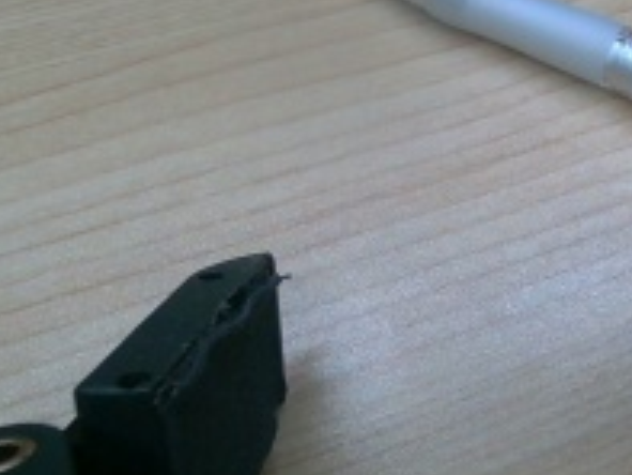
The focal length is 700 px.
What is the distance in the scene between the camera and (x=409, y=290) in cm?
11.3

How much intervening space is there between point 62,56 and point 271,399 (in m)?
0.094

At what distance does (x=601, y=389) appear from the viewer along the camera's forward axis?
0.323ft

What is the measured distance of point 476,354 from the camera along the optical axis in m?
0.105

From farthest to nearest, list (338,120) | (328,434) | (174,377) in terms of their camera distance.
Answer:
(338,120), (328,434), (174,377)

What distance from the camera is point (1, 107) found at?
14.8 centimetres

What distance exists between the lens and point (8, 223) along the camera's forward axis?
0.133 meters

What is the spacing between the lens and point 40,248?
0.129 meters

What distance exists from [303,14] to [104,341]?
77 mm

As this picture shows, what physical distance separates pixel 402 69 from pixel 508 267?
49mm

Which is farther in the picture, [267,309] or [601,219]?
[601,219]

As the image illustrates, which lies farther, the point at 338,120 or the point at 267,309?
the point at 338,120

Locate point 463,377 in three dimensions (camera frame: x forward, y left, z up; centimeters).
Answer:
(10.4, -2.3, -2.1)

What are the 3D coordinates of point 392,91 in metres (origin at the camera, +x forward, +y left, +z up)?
(0.135, -0.015, 0.028)

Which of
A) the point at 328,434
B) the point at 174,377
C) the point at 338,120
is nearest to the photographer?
the point at 174,377

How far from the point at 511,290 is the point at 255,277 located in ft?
0.146

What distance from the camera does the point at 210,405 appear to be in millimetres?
73

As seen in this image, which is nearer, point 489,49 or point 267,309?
point 267,309

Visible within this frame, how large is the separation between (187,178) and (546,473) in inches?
3.14

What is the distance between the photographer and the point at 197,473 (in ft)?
0.232

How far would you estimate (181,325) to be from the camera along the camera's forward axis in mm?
77

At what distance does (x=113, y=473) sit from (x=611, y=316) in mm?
75

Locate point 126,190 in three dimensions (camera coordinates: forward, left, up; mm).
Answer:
(132, 33, 8)
